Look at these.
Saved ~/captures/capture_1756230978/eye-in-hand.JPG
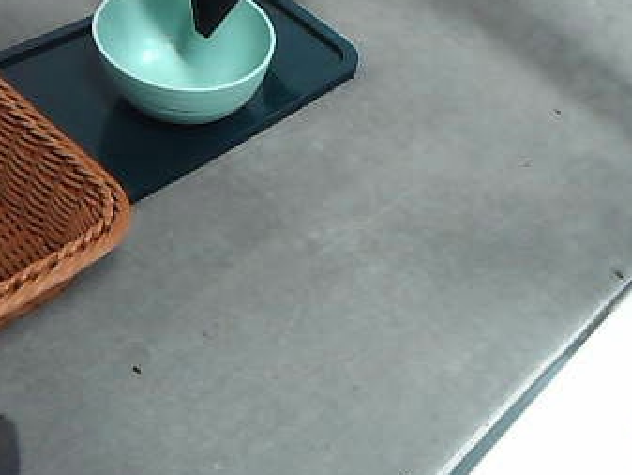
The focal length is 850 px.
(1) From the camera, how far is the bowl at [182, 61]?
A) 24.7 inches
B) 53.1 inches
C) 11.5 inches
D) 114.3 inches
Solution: A) 24.7 inches
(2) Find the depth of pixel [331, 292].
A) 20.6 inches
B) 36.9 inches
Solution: A) 20.6 inches
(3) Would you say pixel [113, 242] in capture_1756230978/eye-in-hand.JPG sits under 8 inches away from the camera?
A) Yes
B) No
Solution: B) No
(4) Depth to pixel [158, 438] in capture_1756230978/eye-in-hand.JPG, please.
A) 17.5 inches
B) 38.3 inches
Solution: A) 17.5 inches
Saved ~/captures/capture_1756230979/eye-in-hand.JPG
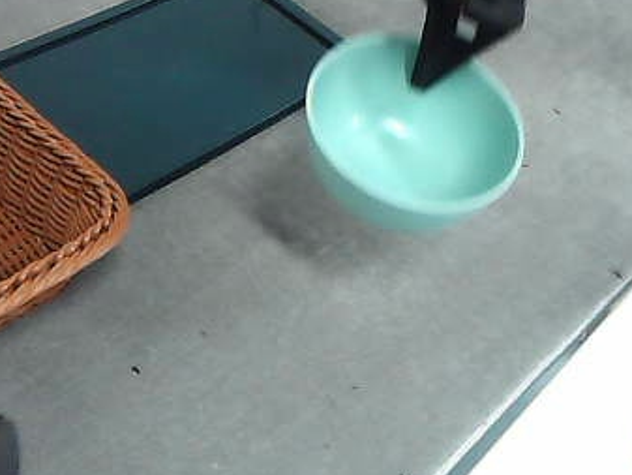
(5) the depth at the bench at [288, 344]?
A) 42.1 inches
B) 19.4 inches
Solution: B) 19.4 inches
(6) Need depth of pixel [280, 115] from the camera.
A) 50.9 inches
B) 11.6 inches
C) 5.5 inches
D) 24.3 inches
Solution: D) 24.3 inches
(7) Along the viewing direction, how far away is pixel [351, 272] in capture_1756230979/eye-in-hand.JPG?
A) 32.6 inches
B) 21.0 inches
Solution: B) 21.0 inches
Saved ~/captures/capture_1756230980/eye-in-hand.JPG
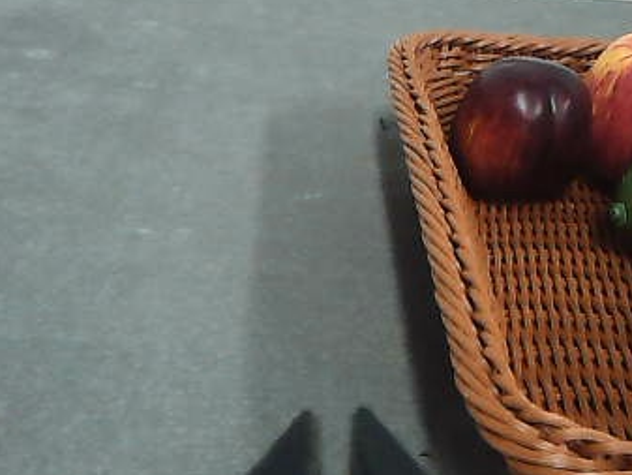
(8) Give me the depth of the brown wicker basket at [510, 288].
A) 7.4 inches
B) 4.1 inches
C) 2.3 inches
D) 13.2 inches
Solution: D) 13.2 inches
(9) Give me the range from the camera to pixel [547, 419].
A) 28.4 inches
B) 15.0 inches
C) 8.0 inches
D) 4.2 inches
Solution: C) 8.0 inches
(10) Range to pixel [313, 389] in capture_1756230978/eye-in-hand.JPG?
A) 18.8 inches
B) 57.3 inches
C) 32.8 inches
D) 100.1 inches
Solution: A) 18.8 inches
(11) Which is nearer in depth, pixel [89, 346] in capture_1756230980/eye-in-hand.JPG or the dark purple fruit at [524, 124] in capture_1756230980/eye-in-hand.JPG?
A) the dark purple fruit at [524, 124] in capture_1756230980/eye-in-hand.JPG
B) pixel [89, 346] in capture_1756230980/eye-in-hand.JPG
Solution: B) pixel [89, 346] in capture_1756230980/eye-in-hand.JPG
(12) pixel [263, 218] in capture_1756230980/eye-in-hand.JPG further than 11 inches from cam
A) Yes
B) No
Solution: A) Yes
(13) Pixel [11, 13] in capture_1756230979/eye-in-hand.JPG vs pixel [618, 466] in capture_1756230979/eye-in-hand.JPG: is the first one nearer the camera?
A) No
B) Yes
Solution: A) No
